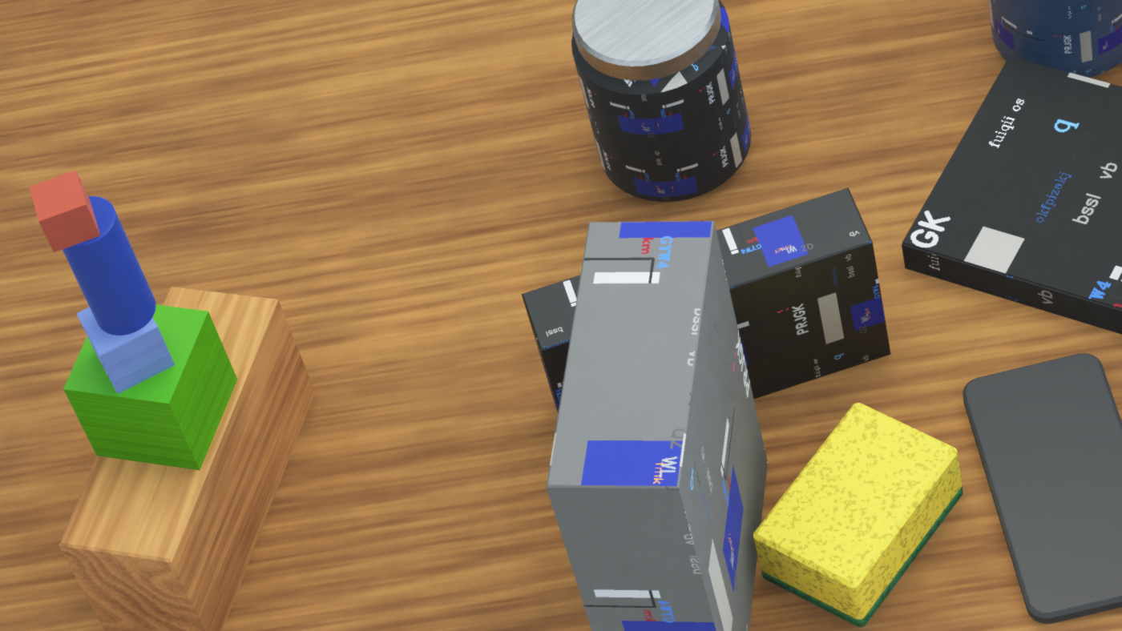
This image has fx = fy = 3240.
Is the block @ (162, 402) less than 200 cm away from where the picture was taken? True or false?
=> true
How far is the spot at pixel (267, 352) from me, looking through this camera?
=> 162 cm
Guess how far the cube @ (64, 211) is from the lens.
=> 145 cm
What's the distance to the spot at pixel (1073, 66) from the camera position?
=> 171 cm
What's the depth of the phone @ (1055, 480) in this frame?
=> 157 cm
